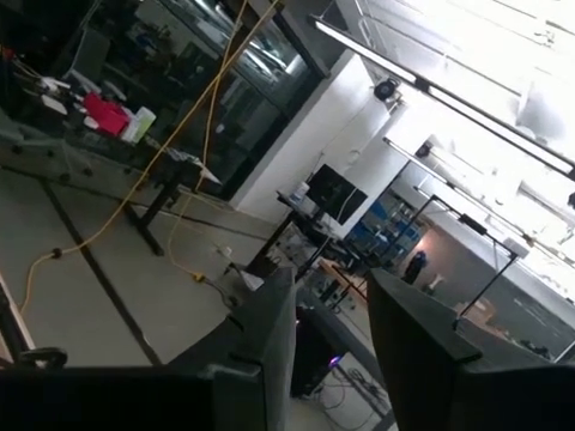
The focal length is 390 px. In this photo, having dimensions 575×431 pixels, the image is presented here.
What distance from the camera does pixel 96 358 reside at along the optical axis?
1.920m

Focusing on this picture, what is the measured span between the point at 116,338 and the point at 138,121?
1302 millimetres

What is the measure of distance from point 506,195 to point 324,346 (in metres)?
3.400

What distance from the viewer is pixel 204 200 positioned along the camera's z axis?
5.175 m

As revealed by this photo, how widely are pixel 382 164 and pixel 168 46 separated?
306.4cm

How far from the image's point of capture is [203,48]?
3929 mm

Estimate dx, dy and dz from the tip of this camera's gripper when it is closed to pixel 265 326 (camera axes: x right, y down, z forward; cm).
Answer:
(-1.8, 0.2, -3.8)

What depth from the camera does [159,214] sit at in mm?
3877

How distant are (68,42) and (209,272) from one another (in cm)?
226.6

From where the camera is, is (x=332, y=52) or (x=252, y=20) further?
(x=332, y=52)

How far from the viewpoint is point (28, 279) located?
2.046 m

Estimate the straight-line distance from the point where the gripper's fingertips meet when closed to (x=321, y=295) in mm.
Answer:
3441

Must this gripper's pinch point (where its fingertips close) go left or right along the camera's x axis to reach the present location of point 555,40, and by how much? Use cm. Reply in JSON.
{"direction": "right", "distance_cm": 189.0}

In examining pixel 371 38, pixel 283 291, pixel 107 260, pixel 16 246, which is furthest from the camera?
pixel 371 38

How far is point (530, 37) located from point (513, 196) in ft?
7.995

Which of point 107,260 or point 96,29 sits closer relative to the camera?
point 107,260

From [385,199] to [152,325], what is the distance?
361.0cm

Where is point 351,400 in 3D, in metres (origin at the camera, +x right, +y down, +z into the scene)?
(0.528, 1.521, 3.154)

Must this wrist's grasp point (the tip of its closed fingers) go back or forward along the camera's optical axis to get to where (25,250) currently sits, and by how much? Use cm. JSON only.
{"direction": "forward", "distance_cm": 210.0}

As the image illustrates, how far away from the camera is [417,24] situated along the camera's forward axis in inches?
152.04

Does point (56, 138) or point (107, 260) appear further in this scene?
point (56, 138)

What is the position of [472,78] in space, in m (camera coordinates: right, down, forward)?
(1.871, -1.385, 3.837)

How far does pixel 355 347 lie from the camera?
9.470 feet

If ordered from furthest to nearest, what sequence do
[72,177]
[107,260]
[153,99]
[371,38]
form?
[371,38] → [153,99] → [72,177] → [107,260]

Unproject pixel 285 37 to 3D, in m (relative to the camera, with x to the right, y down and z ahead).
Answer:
(-0.019, -2.130, 4.630)

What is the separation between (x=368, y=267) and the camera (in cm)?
334.2

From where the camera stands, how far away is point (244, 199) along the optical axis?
535.5 cm
